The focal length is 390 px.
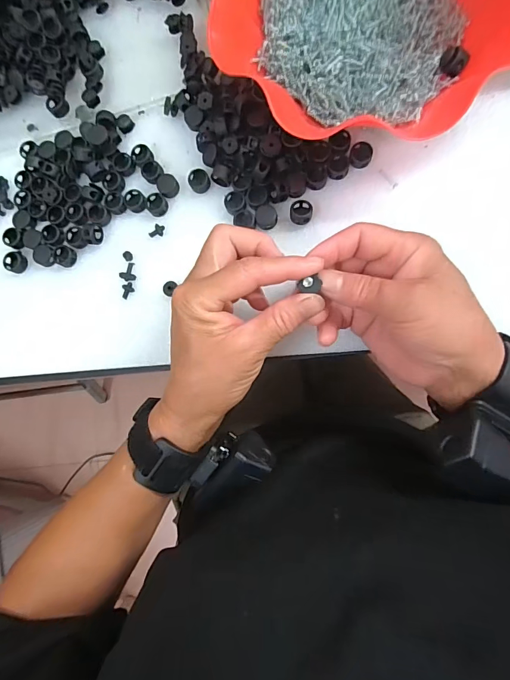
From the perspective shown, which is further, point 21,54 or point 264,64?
point 21,54

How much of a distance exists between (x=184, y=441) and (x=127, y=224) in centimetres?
19.4

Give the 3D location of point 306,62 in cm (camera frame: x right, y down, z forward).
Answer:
(3.8, -20.7, 28.7)

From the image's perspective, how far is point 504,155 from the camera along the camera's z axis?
28.5 cm

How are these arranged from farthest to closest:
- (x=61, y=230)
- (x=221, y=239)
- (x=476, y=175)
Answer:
(x=61, y=230) > (x=476, y=175) > (x=221, y=239)

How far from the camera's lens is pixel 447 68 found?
284mm

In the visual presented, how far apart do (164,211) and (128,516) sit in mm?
234

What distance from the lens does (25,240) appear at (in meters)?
0.333

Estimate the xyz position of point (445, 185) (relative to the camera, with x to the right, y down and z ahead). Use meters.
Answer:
(0.143, -0.116, 0.289)

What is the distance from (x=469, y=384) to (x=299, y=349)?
0.115m

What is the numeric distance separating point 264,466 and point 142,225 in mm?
218

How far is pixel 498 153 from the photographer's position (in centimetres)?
28.5

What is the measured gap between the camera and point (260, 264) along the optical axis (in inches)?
8.55

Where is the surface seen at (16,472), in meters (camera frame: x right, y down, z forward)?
(-0.742, 0.412, 1.200)

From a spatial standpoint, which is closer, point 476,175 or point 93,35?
point 476,175

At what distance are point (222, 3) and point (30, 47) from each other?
0.187m

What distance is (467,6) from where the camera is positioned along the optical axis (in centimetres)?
28.6

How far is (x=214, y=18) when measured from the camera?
0.262m

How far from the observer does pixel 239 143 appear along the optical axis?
310 millimetres

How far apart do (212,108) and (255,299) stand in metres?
0.167

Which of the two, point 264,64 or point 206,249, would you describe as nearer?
point 206,249

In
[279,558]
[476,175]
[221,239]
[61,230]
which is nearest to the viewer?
[279,558]

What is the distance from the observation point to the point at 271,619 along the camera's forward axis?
17.5cm
